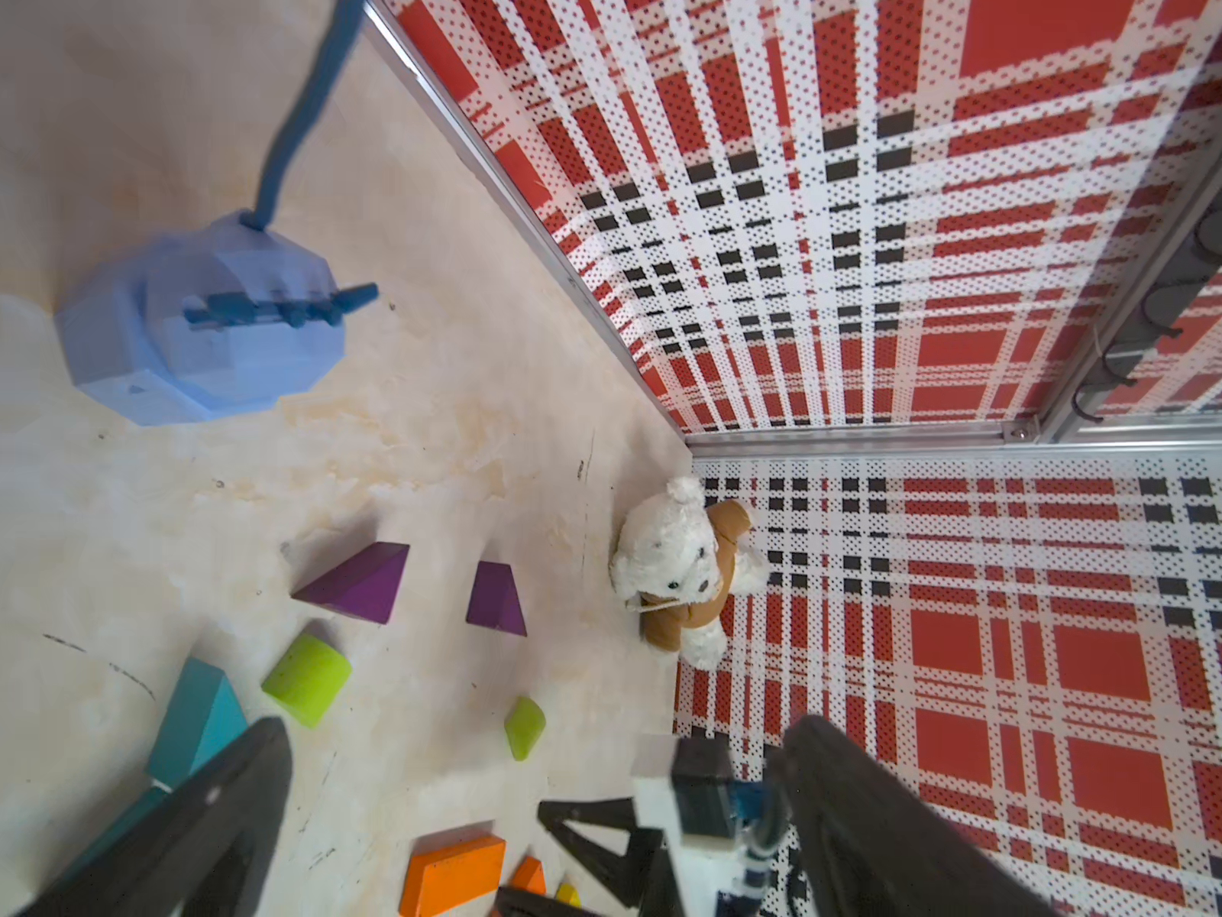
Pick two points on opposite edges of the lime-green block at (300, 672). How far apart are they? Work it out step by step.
Physical size ≈ 3.2 cm
Endpoints: (281, 658), (334, 698)
Size in the image = √((334 − 281)² + (698 − 658)²) = 66 px
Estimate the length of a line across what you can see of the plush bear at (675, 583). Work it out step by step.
Physical size ≈ 19.6 cm
Endpoints: (643, 635), (729, 500)
Size in the image = √((729 − 643)² + (635 − 500)²) = 160 px
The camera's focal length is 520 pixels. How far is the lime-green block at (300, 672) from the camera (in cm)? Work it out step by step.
Depth = focal length × physical size / size in the image = 520 × 3.2 / 66 = 25.2 cm
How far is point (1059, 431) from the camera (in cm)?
62.0
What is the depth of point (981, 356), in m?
0.572
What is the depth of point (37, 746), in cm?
17.8
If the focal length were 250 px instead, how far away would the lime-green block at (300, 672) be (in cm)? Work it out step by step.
Depth = focal length × physical size / size in the image = 250 × 3.2 / 66 = 12.1 cm
